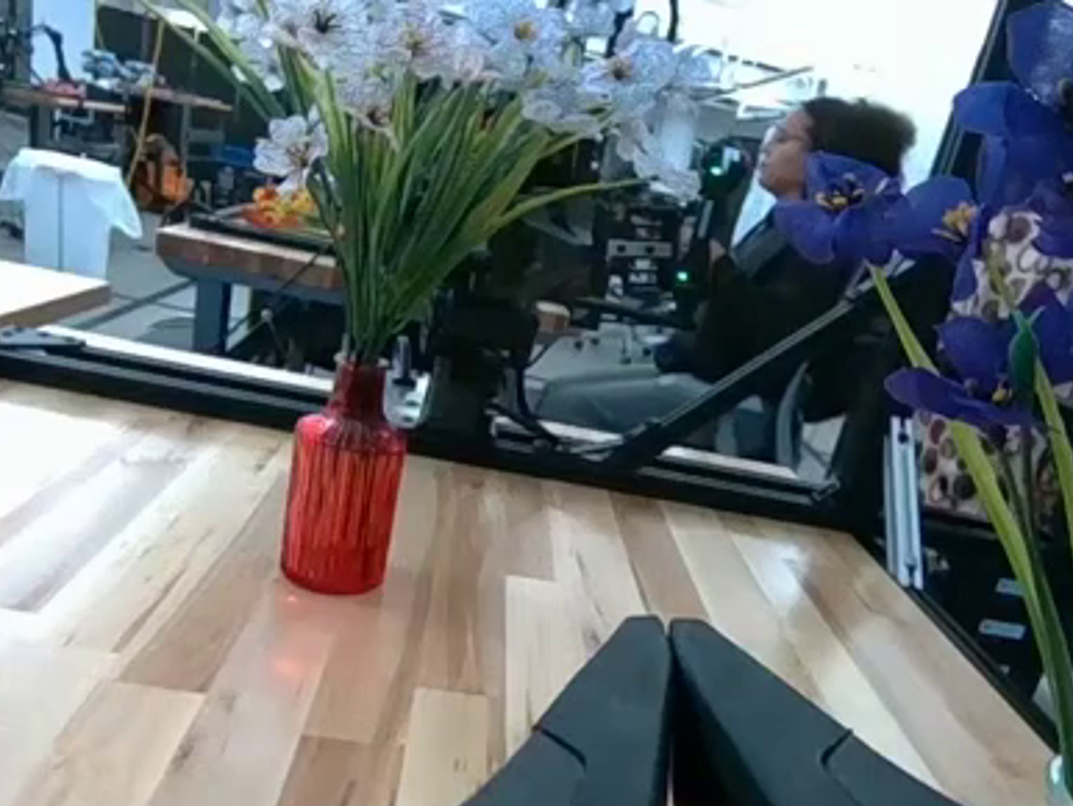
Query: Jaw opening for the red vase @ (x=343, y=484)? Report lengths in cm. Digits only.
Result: 5.9
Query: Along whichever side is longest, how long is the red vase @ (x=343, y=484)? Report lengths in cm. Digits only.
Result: 12.7
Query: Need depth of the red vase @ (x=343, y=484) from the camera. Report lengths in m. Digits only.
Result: 0.480
